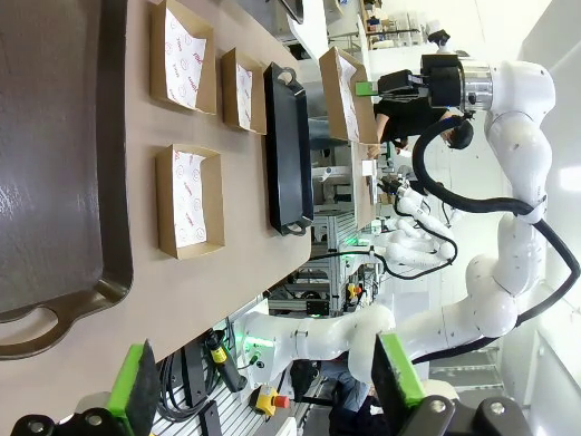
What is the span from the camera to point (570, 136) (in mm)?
2553

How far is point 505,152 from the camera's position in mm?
584

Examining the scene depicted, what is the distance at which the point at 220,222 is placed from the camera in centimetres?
59.4

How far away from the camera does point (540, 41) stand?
2.76 meters

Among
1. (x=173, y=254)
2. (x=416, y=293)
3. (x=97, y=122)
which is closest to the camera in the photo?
(x=97, y=122)

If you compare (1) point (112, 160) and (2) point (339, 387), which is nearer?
(1) point (112, 160)

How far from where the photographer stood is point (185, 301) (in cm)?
54.1

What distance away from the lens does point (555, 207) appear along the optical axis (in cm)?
296.1

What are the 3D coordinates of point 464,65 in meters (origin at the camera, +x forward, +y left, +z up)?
(0.590, -0.289, 0.250)

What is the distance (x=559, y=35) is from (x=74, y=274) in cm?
340.4

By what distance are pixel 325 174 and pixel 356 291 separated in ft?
2.74

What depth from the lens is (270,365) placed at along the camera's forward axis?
1.04m

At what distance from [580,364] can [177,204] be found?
324.4 centimetres

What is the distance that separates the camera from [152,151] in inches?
18.94

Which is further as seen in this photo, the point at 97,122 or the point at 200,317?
the point at 200,317

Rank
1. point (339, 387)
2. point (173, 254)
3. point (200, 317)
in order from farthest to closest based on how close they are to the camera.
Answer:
point (339, 387) > point (200, 317) > point (173, 254)

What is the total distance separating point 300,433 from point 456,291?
2243 millimetres

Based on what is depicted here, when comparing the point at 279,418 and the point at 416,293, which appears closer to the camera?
the point at 279,418

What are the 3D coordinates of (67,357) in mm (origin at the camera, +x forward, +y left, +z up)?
(330, 213, -135)

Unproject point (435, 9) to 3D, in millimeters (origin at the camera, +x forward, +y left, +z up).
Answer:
(4056, -1709, 2411)

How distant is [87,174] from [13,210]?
0.10m

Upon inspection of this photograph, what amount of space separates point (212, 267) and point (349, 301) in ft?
7.21

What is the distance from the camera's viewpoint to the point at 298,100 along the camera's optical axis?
108.5cm
